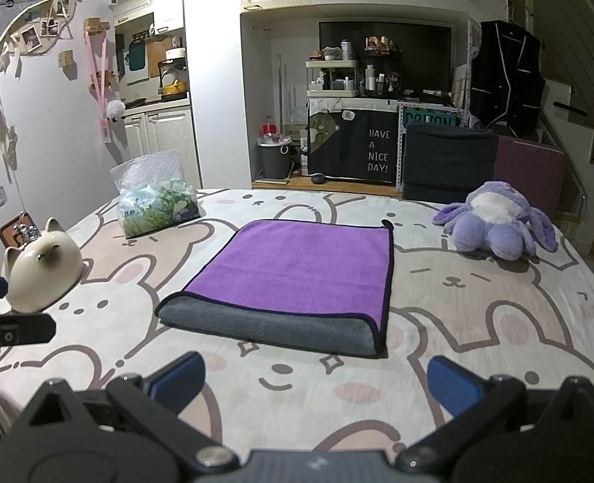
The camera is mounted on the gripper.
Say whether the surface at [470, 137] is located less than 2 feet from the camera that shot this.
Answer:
no
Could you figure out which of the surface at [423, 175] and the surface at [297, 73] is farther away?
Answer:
surface at [297, 73]
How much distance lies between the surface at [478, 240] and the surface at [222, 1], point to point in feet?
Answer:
7.4
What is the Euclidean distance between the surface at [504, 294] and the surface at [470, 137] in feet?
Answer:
3.1
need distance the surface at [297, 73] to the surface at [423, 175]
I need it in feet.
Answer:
5.3
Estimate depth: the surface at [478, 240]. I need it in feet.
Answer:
1.7
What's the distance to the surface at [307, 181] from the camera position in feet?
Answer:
8.0
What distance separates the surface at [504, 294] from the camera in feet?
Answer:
1.5
